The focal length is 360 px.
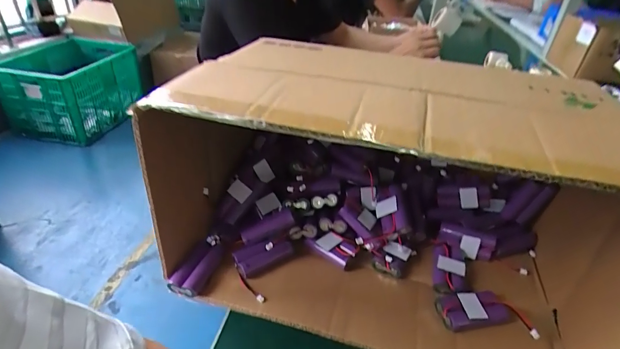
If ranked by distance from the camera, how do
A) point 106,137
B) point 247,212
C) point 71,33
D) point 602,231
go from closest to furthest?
point 602,231
point 247,212
point 106,137
point 71,33

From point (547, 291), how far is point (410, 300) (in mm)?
165

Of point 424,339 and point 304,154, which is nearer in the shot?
point 424,339

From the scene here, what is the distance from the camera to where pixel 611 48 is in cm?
110.2

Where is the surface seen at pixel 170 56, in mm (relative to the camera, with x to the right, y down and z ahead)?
(-856, -723, 2202)

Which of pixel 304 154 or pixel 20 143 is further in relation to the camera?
pixel 20 143

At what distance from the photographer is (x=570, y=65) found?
3.918 ft

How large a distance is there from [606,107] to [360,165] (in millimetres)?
254

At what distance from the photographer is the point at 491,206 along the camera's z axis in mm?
486

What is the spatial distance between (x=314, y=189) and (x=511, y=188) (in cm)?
25.3

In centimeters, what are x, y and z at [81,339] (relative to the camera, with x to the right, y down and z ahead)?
(-14.3, 10.3, 22.5)

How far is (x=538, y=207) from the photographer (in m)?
0.457

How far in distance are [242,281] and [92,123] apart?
6.532 ft

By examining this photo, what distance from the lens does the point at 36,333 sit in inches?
7.98

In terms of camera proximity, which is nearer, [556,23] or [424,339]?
[424,339]

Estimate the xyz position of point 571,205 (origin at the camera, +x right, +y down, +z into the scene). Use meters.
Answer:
(0.301, 0.036, 0.414)

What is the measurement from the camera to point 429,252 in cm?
45.4

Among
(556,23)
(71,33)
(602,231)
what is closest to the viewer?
(602,231)

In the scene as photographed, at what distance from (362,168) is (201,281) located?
0.240 m

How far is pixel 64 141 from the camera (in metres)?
1.922

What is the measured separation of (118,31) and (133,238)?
1307 mm

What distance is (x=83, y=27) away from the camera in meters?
2.177

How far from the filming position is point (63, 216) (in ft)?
4.986
